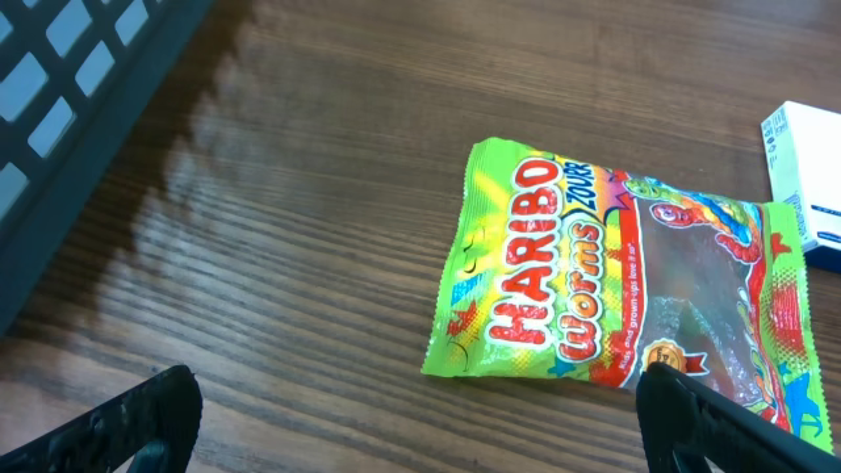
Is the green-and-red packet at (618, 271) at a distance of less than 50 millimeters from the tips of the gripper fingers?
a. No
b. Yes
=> a
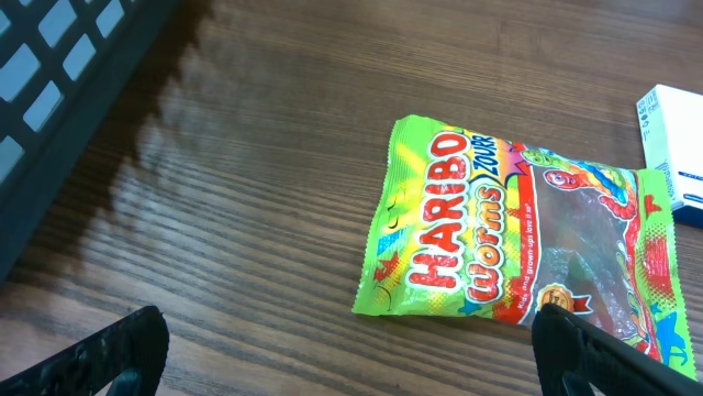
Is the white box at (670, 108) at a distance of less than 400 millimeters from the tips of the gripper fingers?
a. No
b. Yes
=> b
